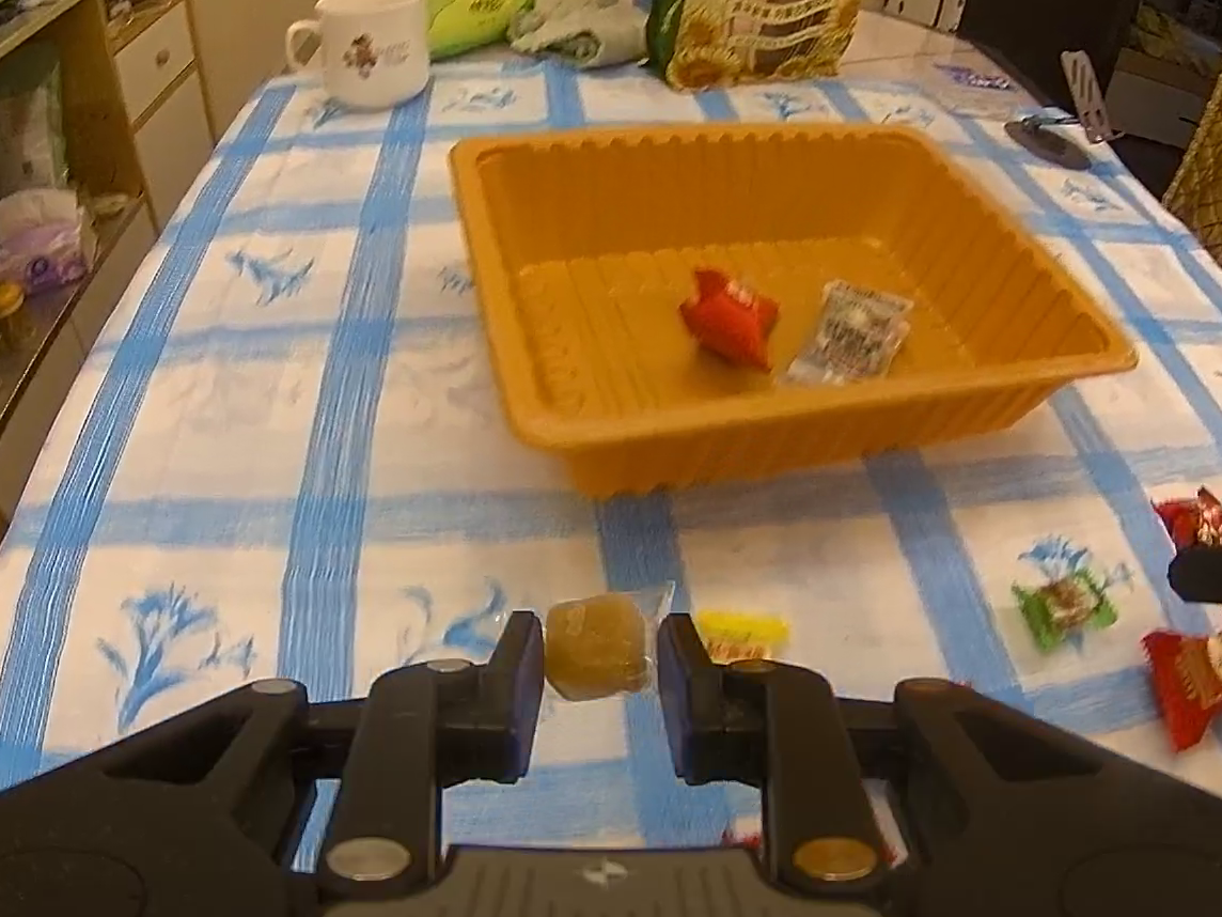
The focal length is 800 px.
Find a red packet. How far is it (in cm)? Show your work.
Location: (733, 322)
Endpoints: (714, 352), (750, 288)
Size in pixels = √((750 - 714)² + (352 - 288)²) = 73 px
True size ≈ 3.4 cm
Depth = focal length × true size / size in pixels = 800 × 3.4 / 73 = 37.3 cm
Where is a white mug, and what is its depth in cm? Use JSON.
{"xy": [371, 28], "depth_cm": 49.7}
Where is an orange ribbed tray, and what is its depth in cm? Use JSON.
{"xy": [591, 231], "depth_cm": 41.1}
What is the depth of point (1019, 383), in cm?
27.7
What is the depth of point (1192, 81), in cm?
248.5
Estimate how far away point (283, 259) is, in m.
0.414
